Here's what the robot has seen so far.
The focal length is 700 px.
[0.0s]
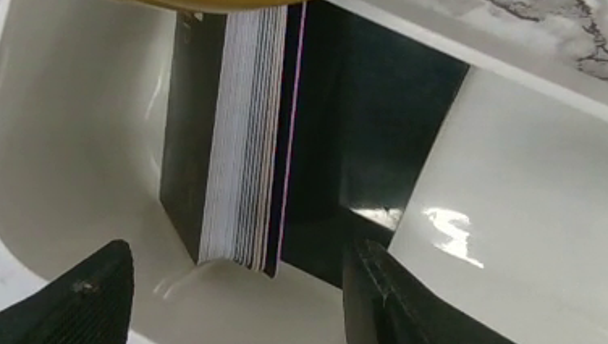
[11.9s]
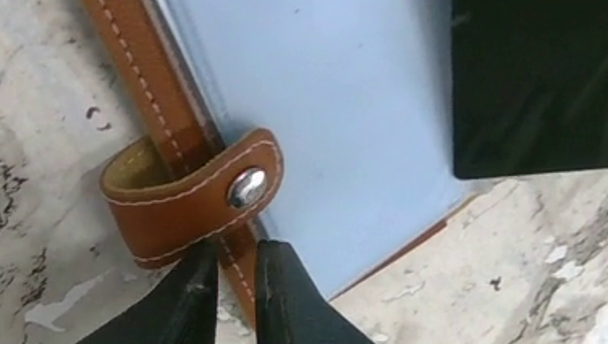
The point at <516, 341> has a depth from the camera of 236 mm.
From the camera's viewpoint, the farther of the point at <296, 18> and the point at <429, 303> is the point at <429, 303>.
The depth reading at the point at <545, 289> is 232 mm.
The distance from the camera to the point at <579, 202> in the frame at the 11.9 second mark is 222 mm.
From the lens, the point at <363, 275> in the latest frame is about 180 mm away.
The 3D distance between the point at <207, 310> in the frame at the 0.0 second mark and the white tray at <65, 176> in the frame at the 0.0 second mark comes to 62 mm.
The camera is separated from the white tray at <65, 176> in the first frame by 213 mm.
